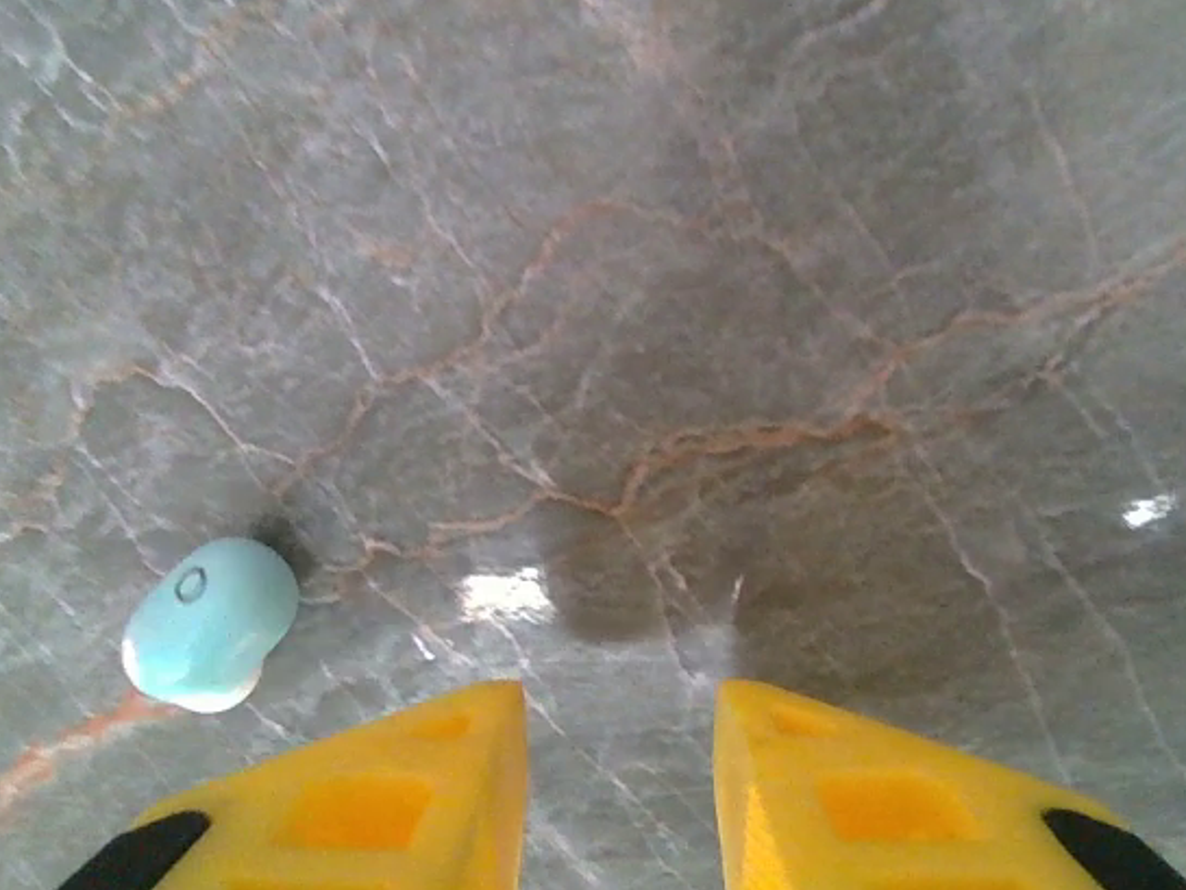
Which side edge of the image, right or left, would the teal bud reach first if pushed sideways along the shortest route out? left
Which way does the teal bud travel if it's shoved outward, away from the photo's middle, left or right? left
